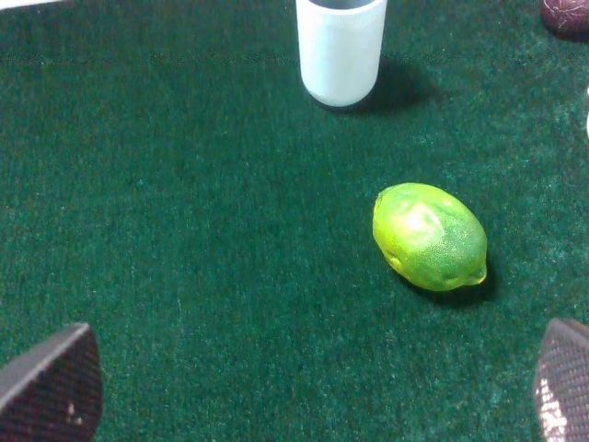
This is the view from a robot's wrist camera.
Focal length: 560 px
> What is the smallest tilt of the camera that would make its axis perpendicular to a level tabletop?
34 deg
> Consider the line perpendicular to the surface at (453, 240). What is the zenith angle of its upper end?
24 deg
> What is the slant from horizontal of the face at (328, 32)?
86 deg
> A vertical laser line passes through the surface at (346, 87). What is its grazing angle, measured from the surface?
5 deg
